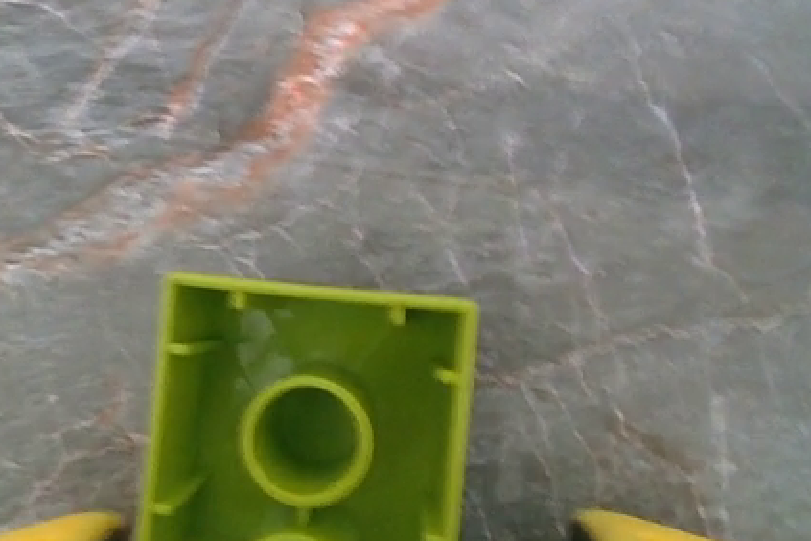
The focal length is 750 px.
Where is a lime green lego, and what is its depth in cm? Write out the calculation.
Location: (300, 538)
Edge pixels: (144, 500), (457, 529)
Span in pixels = √((457 - 144)² + (529 - 500)²) = 314 px
Actual span ≈ 3.1 cm
Distance from the camera = focal length · actual span / span in pixels = 750 · 3.1 / 314 = 7.4 cm
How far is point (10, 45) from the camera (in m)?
0.10
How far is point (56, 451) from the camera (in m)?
0.10
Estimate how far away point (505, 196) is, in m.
0.10
